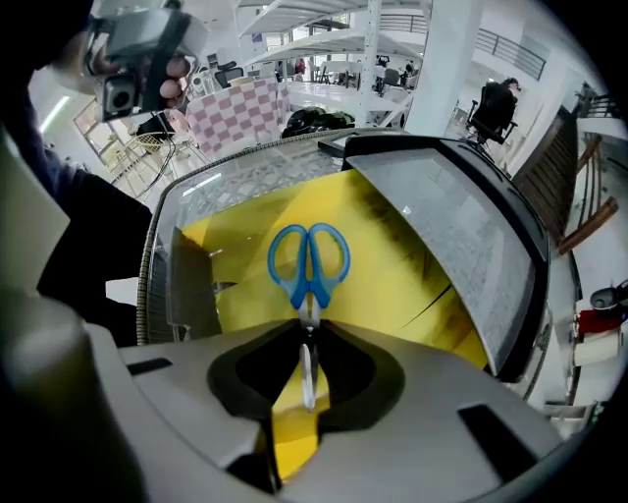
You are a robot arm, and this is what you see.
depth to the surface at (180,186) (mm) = 222
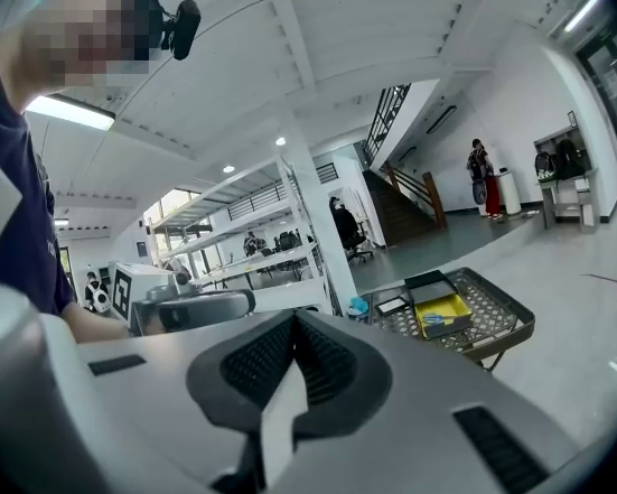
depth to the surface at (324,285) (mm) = 1746
